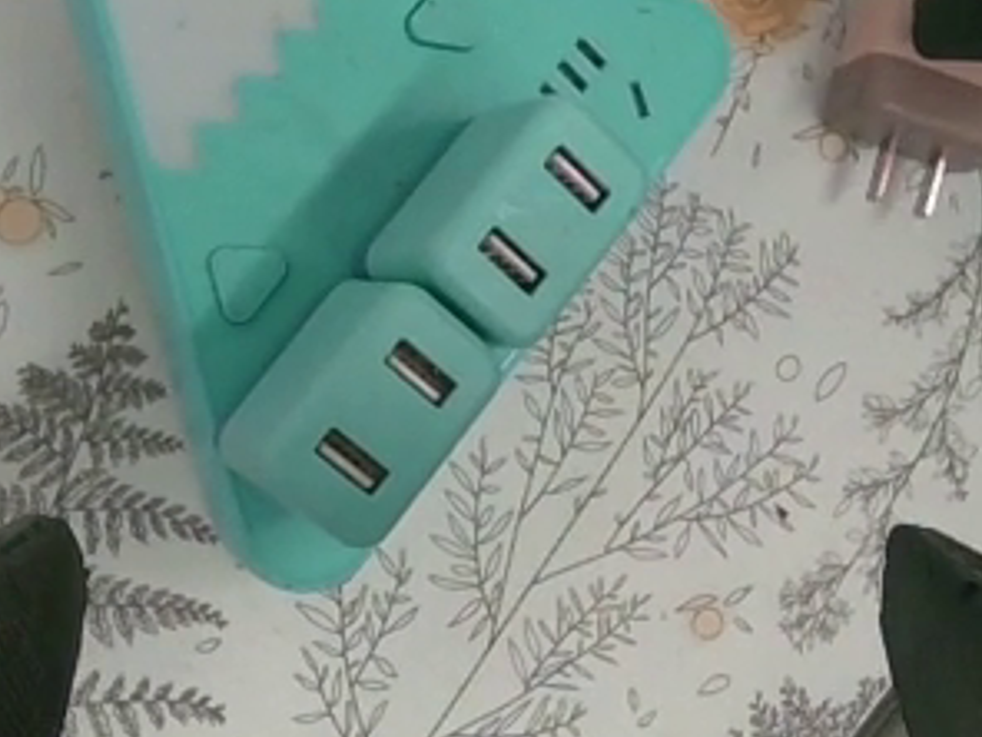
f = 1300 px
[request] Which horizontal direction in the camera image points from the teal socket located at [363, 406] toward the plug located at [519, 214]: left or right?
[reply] right
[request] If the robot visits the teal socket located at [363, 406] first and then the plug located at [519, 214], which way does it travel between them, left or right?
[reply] right
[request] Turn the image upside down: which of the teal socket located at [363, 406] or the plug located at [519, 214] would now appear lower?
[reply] the plug
